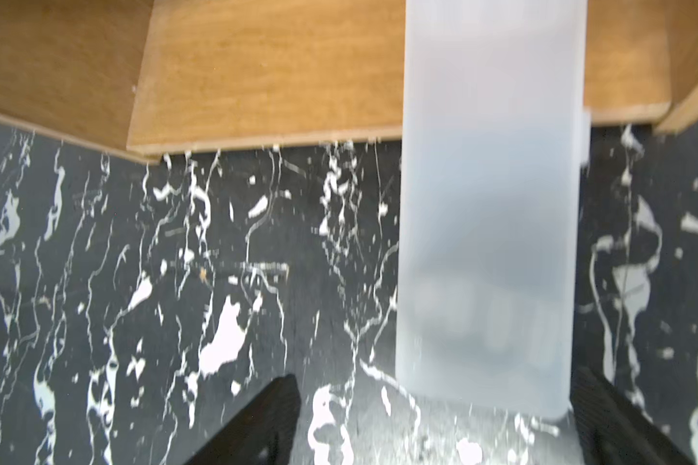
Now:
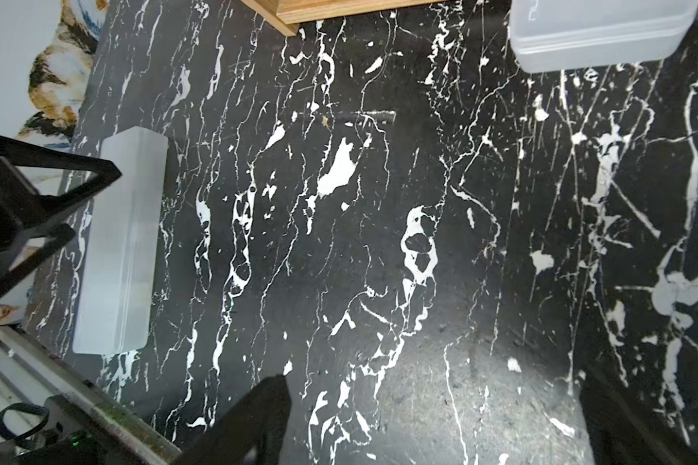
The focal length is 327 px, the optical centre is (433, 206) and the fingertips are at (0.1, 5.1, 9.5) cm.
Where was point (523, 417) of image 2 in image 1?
out of view
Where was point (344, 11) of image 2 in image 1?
[214, 147]
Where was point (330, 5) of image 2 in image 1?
[194, 142]
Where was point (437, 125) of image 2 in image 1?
[337, 284]
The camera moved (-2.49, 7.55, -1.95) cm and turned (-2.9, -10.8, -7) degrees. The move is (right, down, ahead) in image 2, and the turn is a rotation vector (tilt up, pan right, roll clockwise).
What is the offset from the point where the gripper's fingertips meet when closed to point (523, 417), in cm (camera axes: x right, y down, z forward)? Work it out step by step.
Same point in image 1: out of view, so can't triangulate
Depth ≈ 16.3 cm
Right of the camera ≈ 4.5 cm
Down from the camera ≈ 9.8 cm
From the fingertips = (right, down, depth) - fingertips = (4.5, 9.8, 16.3) - (0.1, 5.1, 9.5) = (4.4, 4.7, 6.8) cm
Between the fingers? no
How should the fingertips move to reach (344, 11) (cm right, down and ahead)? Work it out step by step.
Same point in image 1: (214, 147)
Lens distortion: small, but non-square pixels can throw off triangulation
Depth ≈ 24.4 cm
Right of the camera ≈ -6.6 cm
Down from the camera ≈ -13.6 cm
From the fingertips = (right, down, depth) - fingertips = (-6.6, -13.6, 24.4) - (0.1, 5.1, 9.5) = (-6.7, -18.7, 14.9) cm
Between the fingers? no
